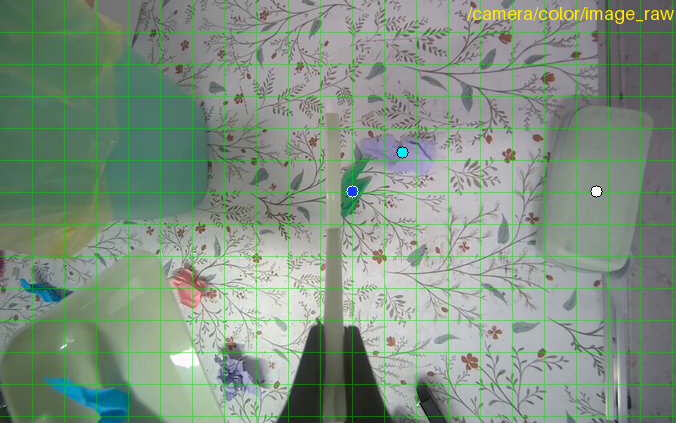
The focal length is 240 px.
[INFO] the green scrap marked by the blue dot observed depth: 12.9 inches.
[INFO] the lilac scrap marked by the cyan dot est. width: 1.6 inches.
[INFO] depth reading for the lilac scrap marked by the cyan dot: 12.3 inches.
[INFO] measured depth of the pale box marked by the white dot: 9.8 inches.
